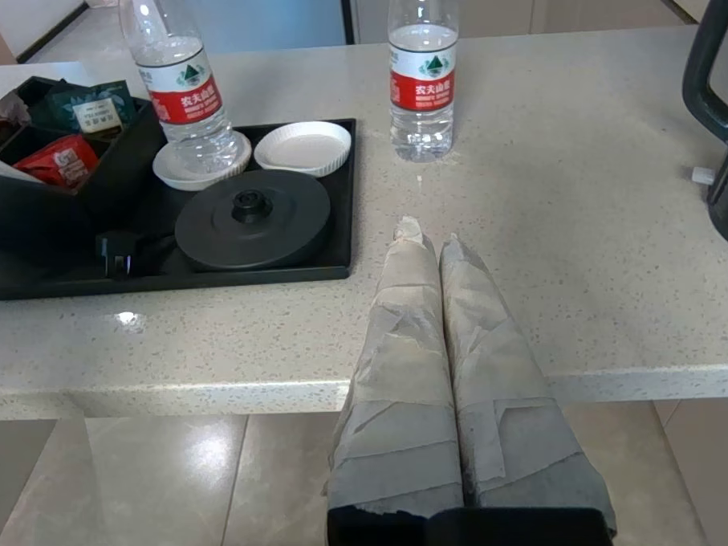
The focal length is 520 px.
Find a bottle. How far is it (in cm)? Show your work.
Pixel: (416, 77)
Opposite edges: (391, 81), (454, 81)
Span in pixels = 454 - 391 = 63 px
Physical span ≈ 5.8 cm
Depth = focal length * physical span / span in pixels = 520 * 5.8 / 63 = 47.9 cm
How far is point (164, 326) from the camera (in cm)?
38.4
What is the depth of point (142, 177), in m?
0.500
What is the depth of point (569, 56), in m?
0.640
